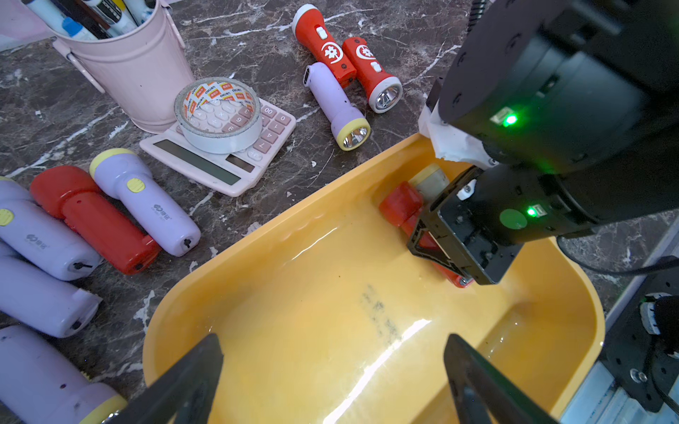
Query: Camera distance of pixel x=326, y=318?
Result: 25.0 cm.
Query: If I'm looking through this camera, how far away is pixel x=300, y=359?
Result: 23.5 cm.
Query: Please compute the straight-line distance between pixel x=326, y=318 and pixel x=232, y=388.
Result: 10.3 cm.
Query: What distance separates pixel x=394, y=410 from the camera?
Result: 23.2 cm.
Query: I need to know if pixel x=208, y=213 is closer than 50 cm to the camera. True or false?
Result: True.
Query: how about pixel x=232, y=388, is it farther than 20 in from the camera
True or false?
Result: False.
